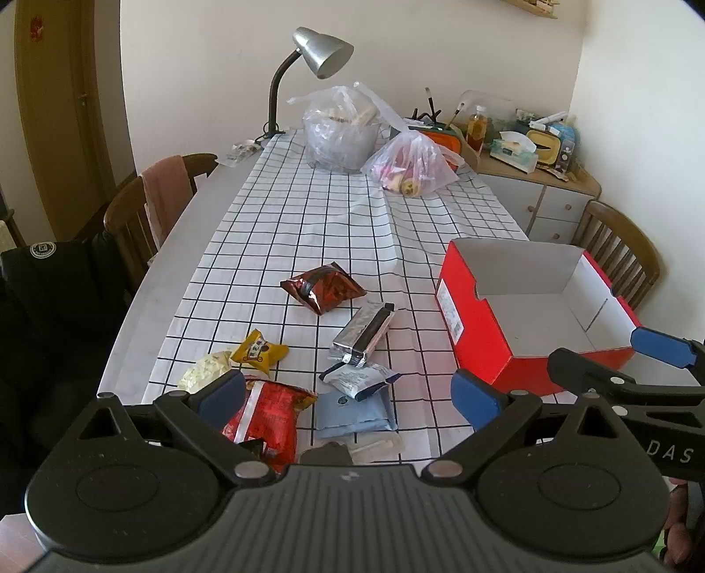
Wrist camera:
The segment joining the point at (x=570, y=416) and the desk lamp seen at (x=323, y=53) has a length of 92 centimetres.
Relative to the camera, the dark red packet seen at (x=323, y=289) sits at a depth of 45 centimetres.
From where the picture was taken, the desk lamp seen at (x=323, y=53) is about 70 centimetres away.
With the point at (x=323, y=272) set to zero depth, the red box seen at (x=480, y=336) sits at -9 centimetres.
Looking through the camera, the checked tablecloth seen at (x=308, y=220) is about 66 centimetres away.
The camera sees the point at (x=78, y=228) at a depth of 186 centimetres.
